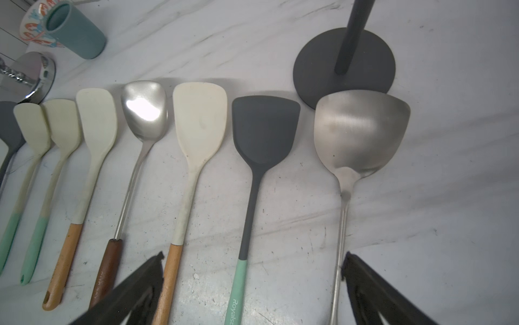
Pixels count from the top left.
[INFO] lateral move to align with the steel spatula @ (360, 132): 13.4 cm to the right
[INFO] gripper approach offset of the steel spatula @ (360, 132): 15.6 cm
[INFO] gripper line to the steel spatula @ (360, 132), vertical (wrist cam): 1.8 cm up
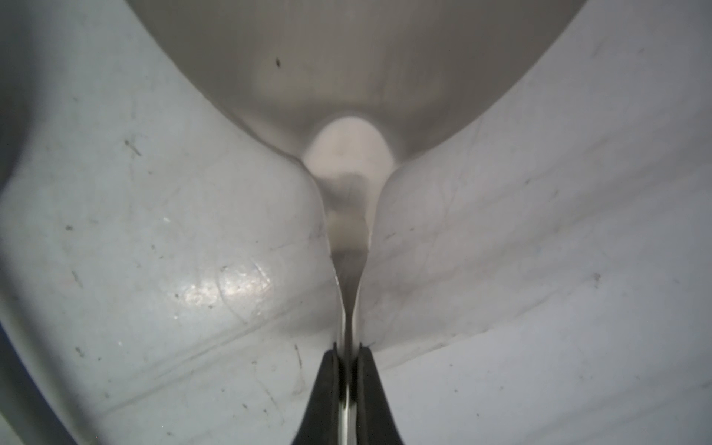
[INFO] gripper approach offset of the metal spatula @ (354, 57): 1.4 cm
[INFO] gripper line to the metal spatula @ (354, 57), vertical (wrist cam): 9.5 cm up
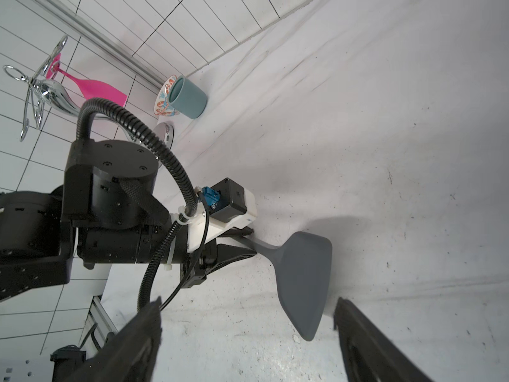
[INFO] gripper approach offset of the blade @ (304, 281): 10.8 cm
